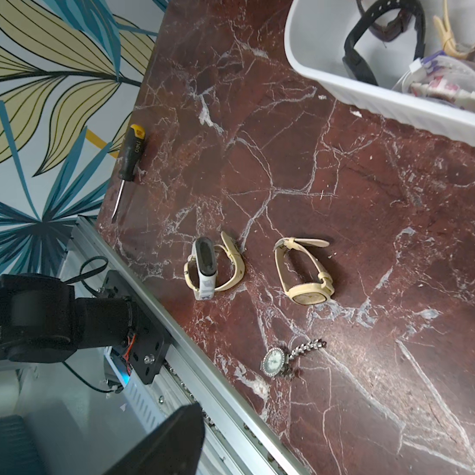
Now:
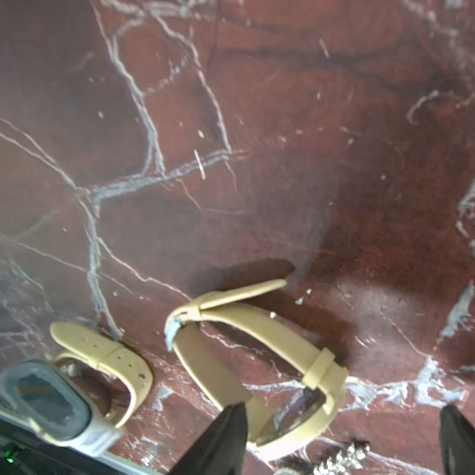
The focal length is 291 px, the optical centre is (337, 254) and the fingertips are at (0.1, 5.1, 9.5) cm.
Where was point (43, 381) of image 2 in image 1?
[208, 248]
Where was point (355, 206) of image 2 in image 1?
[365, 226]
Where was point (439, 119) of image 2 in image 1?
[397, 208]
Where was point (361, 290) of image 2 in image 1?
[354, 259]
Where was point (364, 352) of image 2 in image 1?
[344, 288]
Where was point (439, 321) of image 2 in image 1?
[376, 280]
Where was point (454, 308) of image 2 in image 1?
[383, 276]
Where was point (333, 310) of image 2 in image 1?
[340, 264]
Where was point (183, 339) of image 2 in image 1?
[278, 251]
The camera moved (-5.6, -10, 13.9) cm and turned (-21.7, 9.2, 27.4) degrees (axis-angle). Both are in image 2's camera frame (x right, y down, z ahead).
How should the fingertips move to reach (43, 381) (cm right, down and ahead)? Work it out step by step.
Same point in image 1: (208, 248)
Lens distortion: small
Corrected for the turn = (208, 248) rotated by (21.7, -9.2, -27.4) degrees = (128, 214)
Parallax in y = 214 − 381 = -167 px
Pixels from centre = 214 − 254 = -40 px
Depth = (focal length × move down − pixels from centre × move ahead) / parallax = (291 × (-10) − (-40) × 13.9) / (-167) = (-2910 − (-556)) / (-167) = -2354 / (-167) = 14.1 cm
Right of the camera ≈ -14.3 cm
Down from the camera ≈ 5.8 cm
From the fingertips = (right, down, depth) − fingertips = (-14.3, 5.8, 14.1) − (0.1, 5.1, 9.5) = (-14.4, 0.7, 4.6) cm
If I closed now, would that point be between the fingertips? no
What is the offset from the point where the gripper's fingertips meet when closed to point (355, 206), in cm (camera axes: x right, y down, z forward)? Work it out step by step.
Same point in image 1: (365, 226)
Lens distortion: small
Corrected for the turn = (365, 226) rotated by (21.7, -9.2, -27.4) degrees = (273, 109)
Parallax in y = 109 − 206 = -97 px
Pixels from centre = 109 − 254 = -145 px
Depth = (focal length × move down − pixels from centre × move ahead) / parallax = (291 × (-10) − (-145) × 13.9) / (-97) = (-2910 − (-2015.5)) / (-97) = -894.5 / (-97) = 9.2 cm
Right of the camera = (x − centre x) × depth / focal length = (355 − 337) × 9.2 / 291 = 0.6 cm
Down from the camera = (y − centre y) × depth / focal length = (206 − 254) × 9.2 / 291 = -1.5 cm
From the fingertips = (right, down, depth) − fingertips = (0.6, -1.5, 9.2) − (0.1, 5.1, 9.5) = (0.5, -6.6, -0.3) cm
If I closed now, would that point be between the fingertips? no
